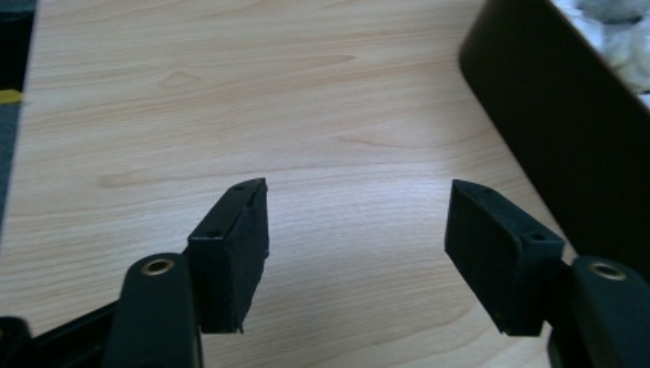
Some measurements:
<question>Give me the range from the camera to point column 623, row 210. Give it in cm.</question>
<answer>13.4</answer>
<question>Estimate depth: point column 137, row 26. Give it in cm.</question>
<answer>19.8</answer>
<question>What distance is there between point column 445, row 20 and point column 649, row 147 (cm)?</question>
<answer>14.9</answer>
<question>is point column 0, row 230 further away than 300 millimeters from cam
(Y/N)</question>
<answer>N.</answer>
